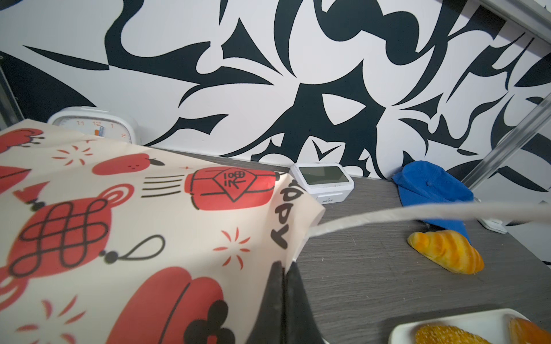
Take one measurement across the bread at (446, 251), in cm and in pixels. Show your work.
Physical span ≈ 6.8 cm
Opposite edges: (439, 264), (457, 232)
Apparent span = √((457 − 439)² + (264 − 232)²) = 37 px
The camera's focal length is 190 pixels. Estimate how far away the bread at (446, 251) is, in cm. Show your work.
Distance = focal length × physical span ÷ apparent span = 190 × 6.8 ÷ 37 = 34.9 cm
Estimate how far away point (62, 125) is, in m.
0.25
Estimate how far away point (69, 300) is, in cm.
10.7
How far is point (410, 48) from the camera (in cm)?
40.2
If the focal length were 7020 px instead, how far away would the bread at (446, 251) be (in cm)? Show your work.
Distance = focal length × physical span ÷ apparent span = 7020 × 6.8 ÷ 37 = 1290.2 cm
